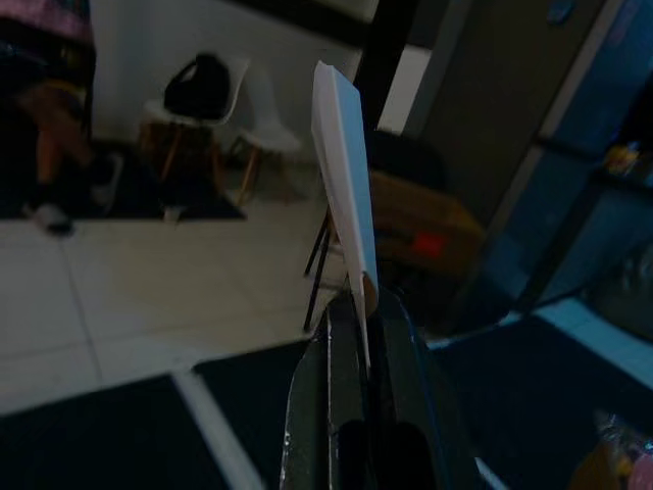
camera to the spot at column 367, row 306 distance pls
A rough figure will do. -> 8 cm
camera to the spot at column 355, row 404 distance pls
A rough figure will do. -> 7 cm
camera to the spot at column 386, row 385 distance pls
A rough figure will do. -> 7 cm
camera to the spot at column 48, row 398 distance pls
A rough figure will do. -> 96 cm
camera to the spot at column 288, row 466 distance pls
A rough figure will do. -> 6 cm
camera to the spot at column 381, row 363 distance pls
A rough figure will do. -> 8 cm
